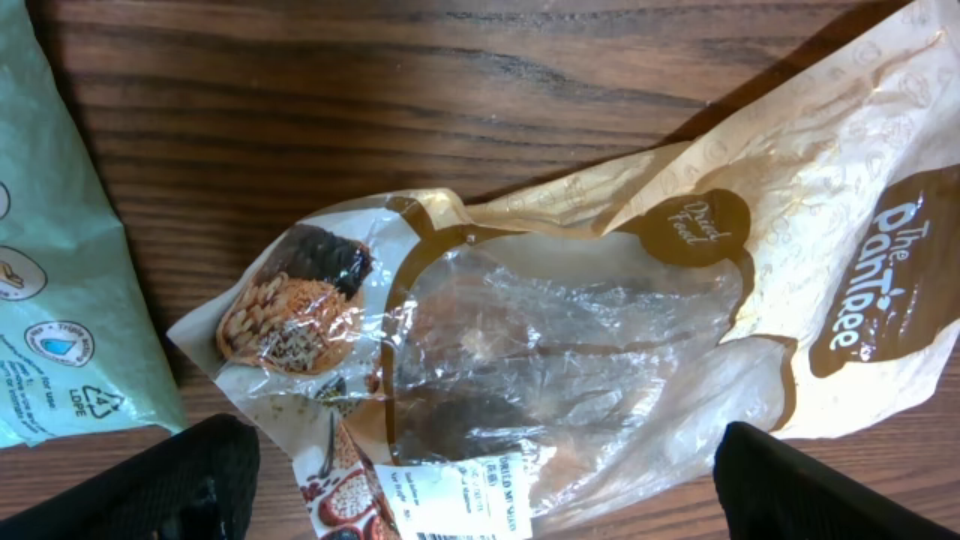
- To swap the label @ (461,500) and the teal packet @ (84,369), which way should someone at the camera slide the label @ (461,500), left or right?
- left
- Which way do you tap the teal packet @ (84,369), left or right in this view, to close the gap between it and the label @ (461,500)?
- right
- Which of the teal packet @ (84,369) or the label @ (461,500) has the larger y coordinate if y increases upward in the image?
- the teal packet
